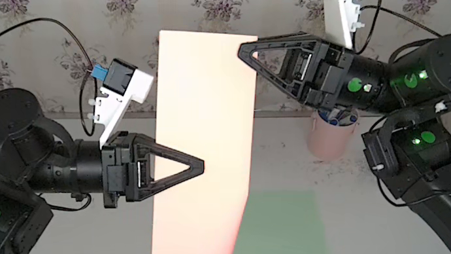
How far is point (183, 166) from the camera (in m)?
0.514
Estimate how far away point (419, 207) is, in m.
0.503
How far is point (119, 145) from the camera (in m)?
0.474
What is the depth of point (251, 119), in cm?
51.3
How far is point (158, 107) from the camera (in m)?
0.502
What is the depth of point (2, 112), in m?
0.441
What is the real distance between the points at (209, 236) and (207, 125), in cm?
12.4
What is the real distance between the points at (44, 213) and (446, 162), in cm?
42.0
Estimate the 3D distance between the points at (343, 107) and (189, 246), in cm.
23.0
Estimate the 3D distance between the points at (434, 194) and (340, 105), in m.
0.133
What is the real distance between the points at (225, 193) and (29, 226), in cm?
20.8
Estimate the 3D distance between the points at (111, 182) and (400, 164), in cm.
30.5
